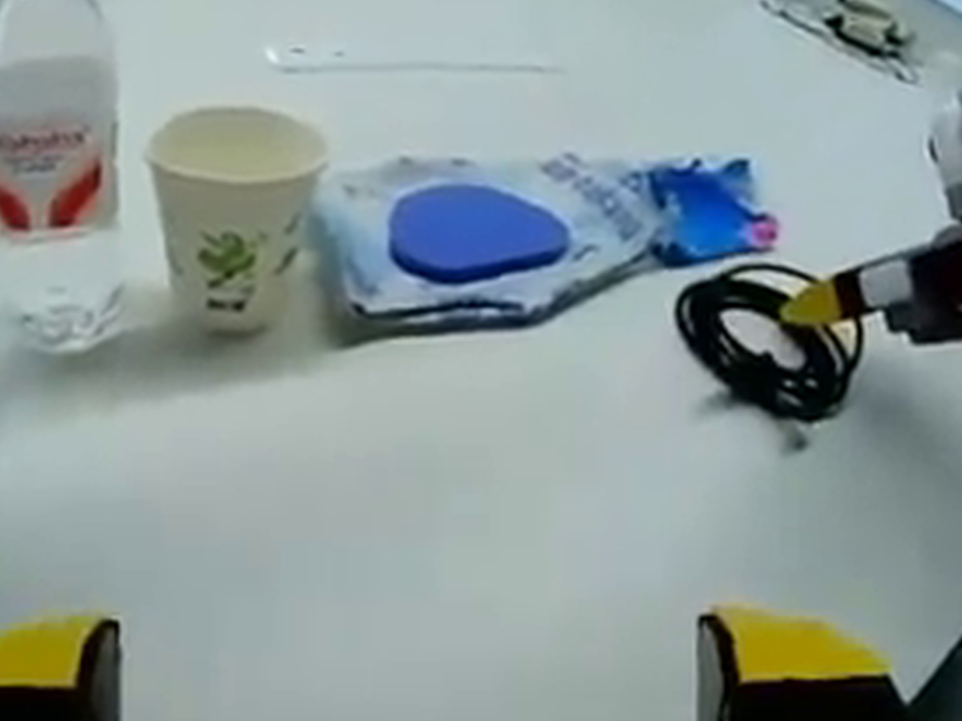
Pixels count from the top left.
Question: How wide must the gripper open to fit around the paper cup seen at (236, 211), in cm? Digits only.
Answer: 5.9

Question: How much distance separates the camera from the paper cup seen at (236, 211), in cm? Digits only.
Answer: 27.3

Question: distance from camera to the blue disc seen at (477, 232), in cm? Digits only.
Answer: 39.7

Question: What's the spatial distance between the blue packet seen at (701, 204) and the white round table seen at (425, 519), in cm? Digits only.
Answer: 33.6

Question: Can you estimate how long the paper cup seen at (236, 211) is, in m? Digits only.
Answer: 0.097

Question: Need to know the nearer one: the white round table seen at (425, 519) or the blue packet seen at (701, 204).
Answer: white round table

